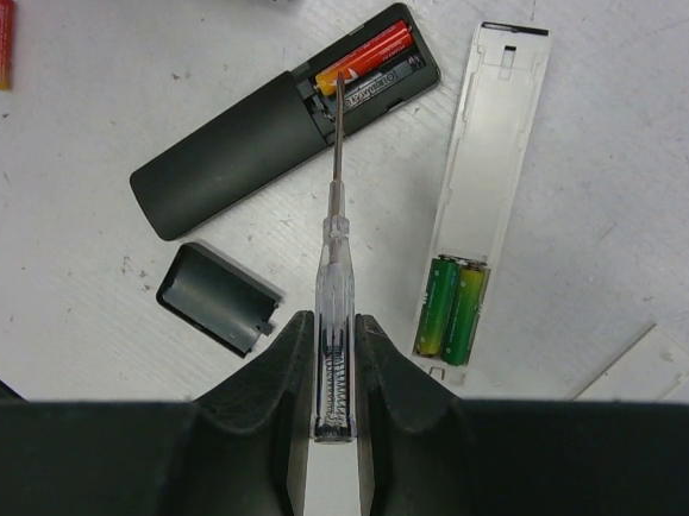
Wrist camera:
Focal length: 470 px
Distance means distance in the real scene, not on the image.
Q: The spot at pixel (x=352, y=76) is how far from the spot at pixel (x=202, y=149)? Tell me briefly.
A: About 7.5 cm apart.
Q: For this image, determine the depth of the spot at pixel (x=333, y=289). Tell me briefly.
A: It's roughly 13.6 cm from the lens.
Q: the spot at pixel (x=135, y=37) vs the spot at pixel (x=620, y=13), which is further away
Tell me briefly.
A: The spot at pixel (x=135, y=37) is farther.
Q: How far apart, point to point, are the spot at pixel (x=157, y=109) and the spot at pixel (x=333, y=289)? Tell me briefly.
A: About 14.9 cm.
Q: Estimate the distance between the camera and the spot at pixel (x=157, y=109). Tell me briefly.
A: Depth: 22.6 cm.
